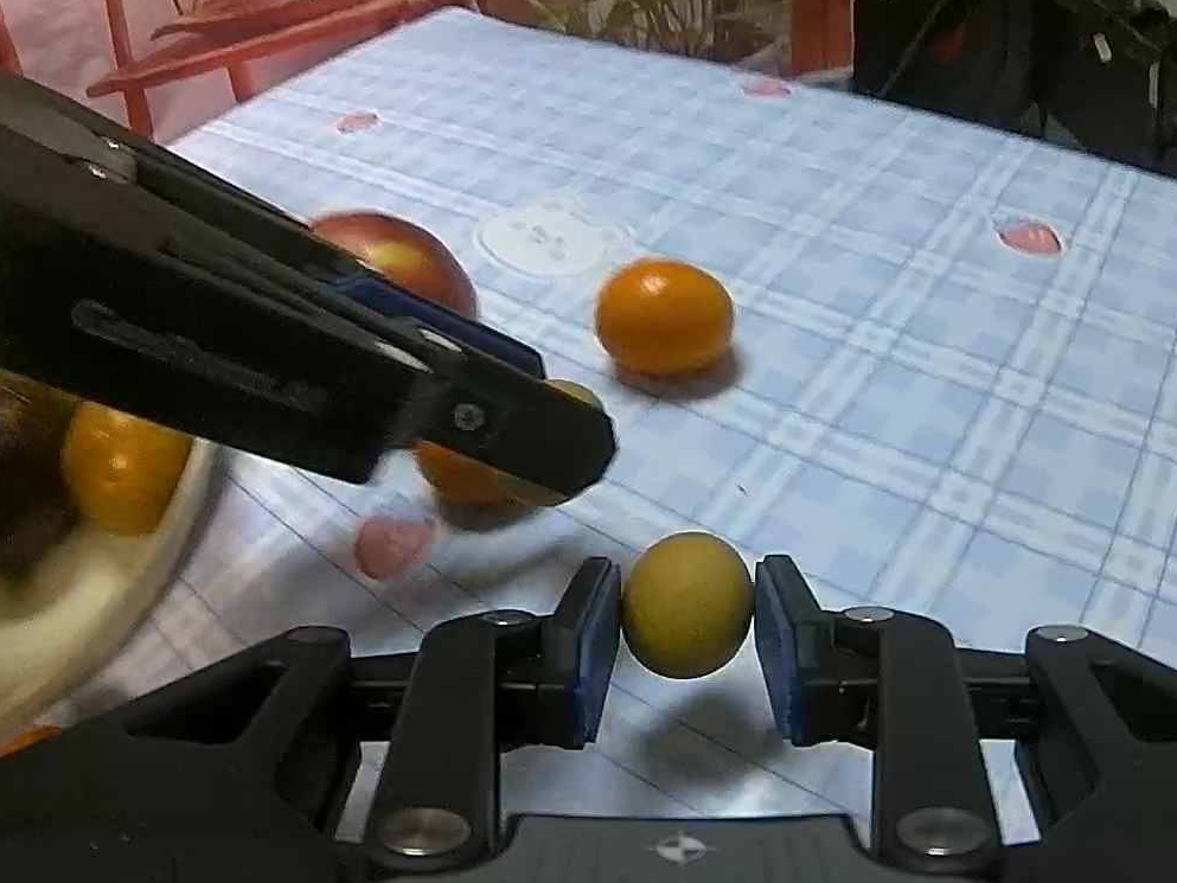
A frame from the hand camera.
1. After a quarter turn to the left, which edge would the white bowl located at (84, 586) be closer to, the top or bottom?
bottom
2. Which way should the white bowl located at (84, 586) slide to reach the farther side edge of the photo, right or left?
right
